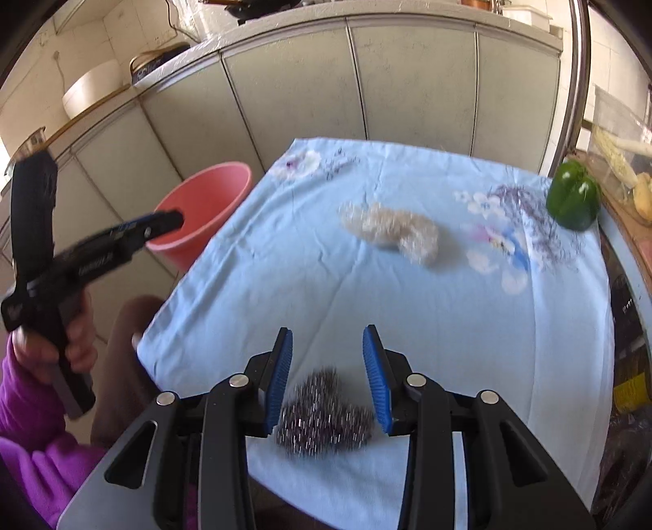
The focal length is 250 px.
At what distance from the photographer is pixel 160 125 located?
68.7 centimetres

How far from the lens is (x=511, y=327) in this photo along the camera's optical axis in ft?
0.578

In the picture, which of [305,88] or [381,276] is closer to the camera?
[381,276]

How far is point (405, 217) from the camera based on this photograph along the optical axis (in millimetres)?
225

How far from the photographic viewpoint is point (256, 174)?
0.908 meters

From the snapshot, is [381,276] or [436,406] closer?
[436,406]

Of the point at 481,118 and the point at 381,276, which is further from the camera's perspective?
the point at 481,118

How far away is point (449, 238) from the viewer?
24.6 centimetres

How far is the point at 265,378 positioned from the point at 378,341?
5.1 centimetres

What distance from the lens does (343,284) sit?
0.782ft

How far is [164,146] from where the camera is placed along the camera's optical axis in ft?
2.516

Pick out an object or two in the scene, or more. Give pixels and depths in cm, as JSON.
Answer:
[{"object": "steel wool scourer", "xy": [326, 412], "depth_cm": 13.4}]

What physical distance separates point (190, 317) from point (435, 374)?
0.804ft

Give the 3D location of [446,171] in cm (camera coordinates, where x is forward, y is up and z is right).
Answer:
(30.5, 13.7, 16.8)

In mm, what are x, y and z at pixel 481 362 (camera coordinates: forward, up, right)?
(167, -77, 127)

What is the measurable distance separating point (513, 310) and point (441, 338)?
3.19 inches

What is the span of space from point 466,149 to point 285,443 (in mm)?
984

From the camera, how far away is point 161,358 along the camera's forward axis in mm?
209
